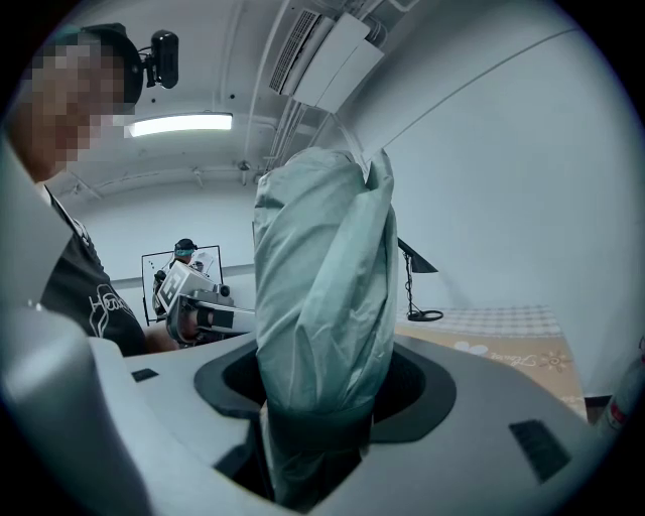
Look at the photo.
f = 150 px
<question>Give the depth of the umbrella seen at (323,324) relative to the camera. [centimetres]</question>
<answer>~7 centimetres</answer>
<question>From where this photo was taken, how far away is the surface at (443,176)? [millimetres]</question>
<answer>~787 millimetres</answer>
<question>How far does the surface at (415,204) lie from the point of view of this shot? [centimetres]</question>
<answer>~101 centimetres</answer>
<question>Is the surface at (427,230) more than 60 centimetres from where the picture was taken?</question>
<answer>yes</answer>
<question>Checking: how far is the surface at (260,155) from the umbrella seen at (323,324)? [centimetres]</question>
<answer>~291 centimetres</answer>
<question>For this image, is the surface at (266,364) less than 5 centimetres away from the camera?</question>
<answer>no</answer>
